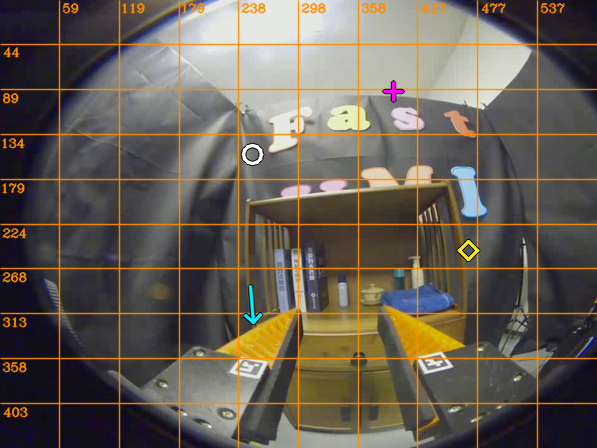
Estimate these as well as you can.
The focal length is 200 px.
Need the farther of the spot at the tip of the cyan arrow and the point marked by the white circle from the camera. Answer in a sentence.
Of the spot at the tip of the cyan arrow and the point marked by the white circle, the one farther from the camera is the point marked by the white circle.

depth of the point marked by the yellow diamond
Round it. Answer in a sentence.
From where the picture was taken, the point marked by the yellow diamond is about 69cm away.

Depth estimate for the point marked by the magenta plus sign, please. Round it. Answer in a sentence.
The distance from the camera to the point marked by the magenta plus sign is 126cm.

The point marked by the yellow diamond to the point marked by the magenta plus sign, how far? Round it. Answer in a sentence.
The vector from the point marked by the yellow diamond to the point marked by the magenta plus sign has a length of 158cm.

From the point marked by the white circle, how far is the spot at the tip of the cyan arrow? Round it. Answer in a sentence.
The estimated distance from the spot at the tip of the cyan arrow to the point marked by the white circle is 100cm.

